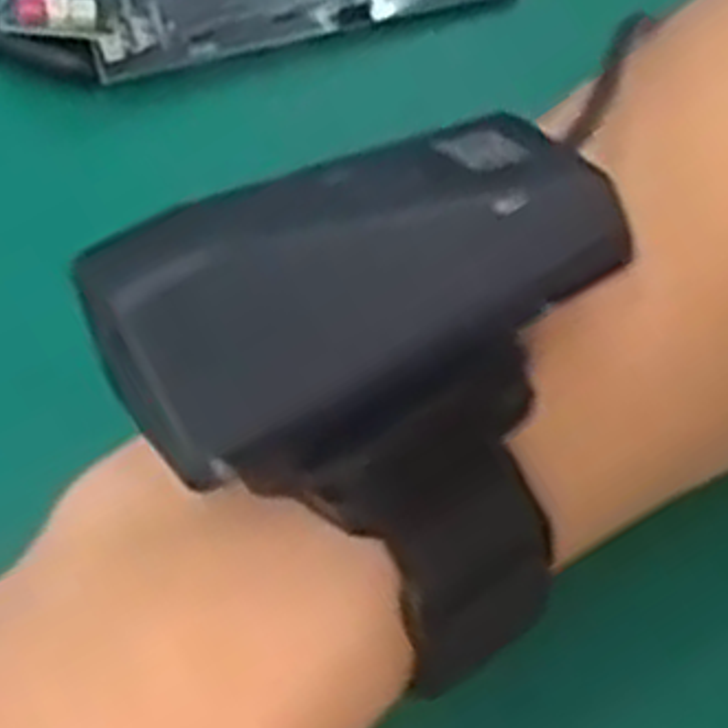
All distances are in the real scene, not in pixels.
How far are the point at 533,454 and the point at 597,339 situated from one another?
0.069 ft

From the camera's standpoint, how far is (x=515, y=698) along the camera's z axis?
322mm

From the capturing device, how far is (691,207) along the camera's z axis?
0.255 m

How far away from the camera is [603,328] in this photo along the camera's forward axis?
248 millimetres

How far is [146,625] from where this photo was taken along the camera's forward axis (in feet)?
0.710

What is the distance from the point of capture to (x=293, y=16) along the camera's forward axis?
0.347 m

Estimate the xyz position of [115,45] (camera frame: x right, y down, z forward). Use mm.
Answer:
(-52, -67, 342)

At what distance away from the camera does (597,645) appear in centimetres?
32.3

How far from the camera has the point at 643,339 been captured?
25.1 centimetres

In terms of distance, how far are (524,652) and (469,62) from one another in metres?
0.126

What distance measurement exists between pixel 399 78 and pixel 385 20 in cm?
1.3

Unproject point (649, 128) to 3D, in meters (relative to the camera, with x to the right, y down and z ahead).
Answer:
(0.045, -0.037, 0.256)

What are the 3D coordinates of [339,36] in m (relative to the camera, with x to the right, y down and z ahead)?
(-0.005, -0.070, 0.349)

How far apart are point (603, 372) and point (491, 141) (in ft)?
0.145

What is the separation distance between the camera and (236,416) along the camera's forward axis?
0.201 m

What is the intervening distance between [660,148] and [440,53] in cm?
10.7

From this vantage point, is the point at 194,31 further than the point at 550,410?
Yes

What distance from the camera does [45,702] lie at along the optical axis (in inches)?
8.19

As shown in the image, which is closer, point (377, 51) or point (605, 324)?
point (605, 324)

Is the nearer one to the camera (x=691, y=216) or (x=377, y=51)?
(x=691, y=216)

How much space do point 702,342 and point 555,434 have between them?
0.031 metres
